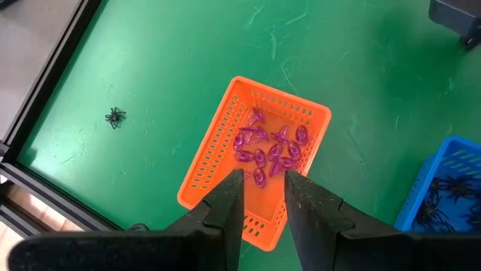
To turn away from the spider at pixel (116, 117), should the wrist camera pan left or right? right
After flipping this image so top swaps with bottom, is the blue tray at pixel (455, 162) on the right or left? right
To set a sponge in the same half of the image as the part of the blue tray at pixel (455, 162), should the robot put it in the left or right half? right
